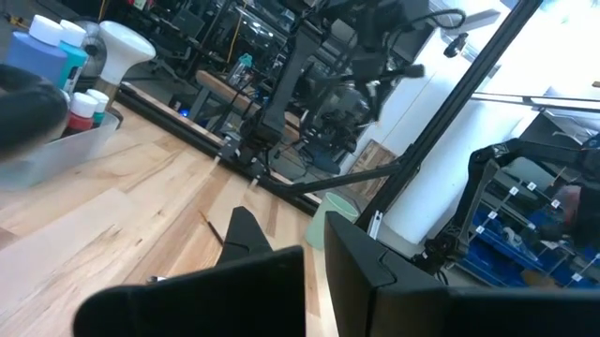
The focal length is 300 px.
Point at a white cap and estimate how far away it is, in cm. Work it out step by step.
Position in the image: (44, 29)
Edges: (42, 41), (50, 20)
Apparent span = √((50 − 42)² + (41 − 20)²) = 22 px
Actual span ≈ 2.7 cm
Depth = focal length × actual span / apparent span = 300 × 2.7 / 22 = 36.8 cm
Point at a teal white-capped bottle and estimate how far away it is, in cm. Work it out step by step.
Position in the image: (73, 33)
Edges: (72, 91), (74, 24)
Apparent span = √((74 − 72)² + (91 − 24)²) = 67 px
Actual span ≈ 8.6 cm
Depth = focal length × actual span / apparent span = 300 × 8.6 / 67 = 38.5 cm
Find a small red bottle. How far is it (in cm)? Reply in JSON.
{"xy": [84, 103], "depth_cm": 39.6}
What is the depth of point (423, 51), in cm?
392.0
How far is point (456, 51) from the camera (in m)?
3.68
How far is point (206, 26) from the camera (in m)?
3.63
